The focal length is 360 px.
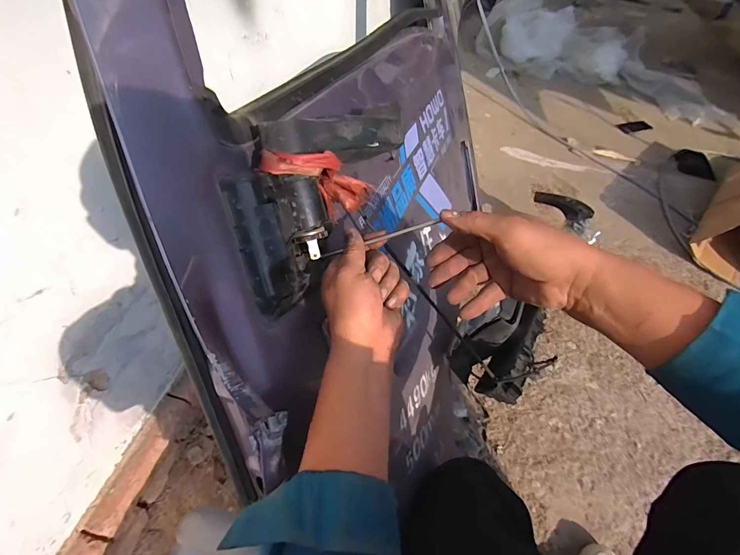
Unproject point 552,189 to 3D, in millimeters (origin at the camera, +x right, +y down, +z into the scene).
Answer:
(739, -357, 1480)

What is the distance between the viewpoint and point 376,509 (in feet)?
0.924

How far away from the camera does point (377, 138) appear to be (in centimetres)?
42.5

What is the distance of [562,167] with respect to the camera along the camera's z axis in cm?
152.4

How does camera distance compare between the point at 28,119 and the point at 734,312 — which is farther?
the point at 28,119

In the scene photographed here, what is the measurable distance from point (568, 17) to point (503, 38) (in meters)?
0.333

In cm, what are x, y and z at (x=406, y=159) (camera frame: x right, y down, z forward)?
(7.0, -22.6, 70.2)

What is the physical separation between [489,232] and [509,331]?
0.353m

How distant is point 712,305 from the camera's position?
0.284m

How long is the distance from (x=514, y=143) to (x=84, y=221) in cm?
164.7

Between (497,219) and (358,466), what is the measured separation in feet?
0.791

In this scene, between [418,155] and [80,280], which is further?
[418,155]

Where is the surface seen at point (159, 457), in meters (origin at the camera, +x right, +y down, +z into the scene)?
(-0.418, 0.359, 0.726)

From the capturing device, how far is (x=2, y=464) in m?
0.476

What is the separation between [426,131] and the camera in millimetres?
798

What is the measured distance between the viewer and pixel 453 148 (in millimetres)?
976

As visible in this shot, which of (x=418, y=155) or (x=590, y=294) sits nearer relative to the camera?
(x=590, y=294)

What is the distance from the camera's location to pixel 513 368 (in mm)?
598

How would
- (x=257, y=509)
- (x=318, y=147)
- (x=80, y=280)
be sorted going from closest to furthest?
(x=257, y=509) < (x=318, y=147) < (x=80, y=280)

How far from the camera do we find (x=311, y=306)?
41.4 centimetres

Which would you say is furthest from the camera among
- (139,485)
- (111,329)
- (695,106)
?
(695,106)

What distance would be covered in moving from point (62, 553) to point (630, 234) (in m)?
1.746

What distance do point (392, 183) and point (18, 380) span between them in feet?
1.979
